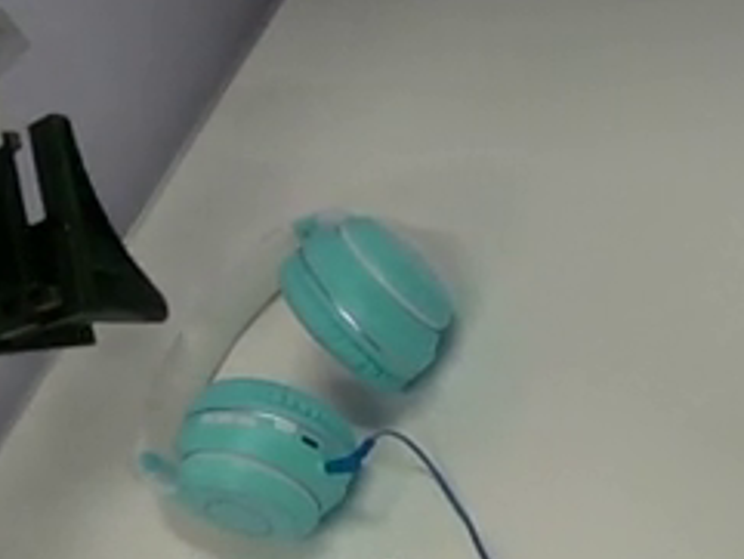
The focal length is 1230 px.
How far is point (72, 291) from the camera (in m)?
0.527
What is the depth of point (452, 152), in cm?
66.1
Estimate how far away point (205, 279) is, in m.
0.753
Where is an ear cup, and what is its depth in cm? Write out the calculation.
Pixel: (257, 443)
Edge pixels: (184, 428), (344, 493)
Apparent span = sqrt((344 - 184)**2 + (493 - 428)**2) = 173 px
Real span ~ 7.7 cm
Distance from the camera = focal length * real span / apparent span = 1230 * 7.7 / 173 = 54.7 cm
